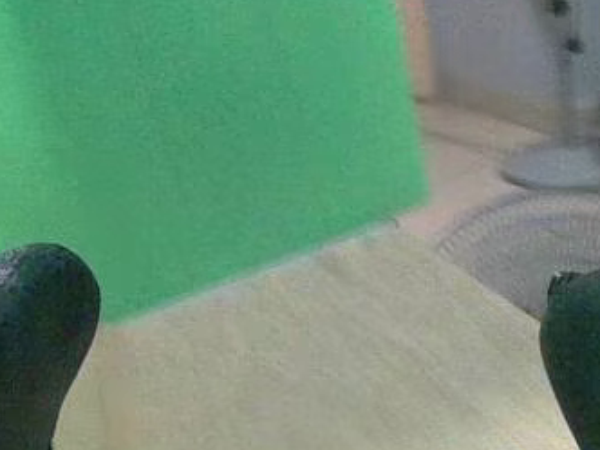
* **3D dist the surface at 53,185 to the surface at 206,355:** 13.9 centimeters
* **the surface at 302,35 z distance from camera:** 46.0 centimeters
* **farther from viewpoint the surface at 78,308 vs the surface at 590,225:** the surface at 590,225
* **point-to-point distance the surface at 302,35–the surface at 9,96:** 18.0 centimeters
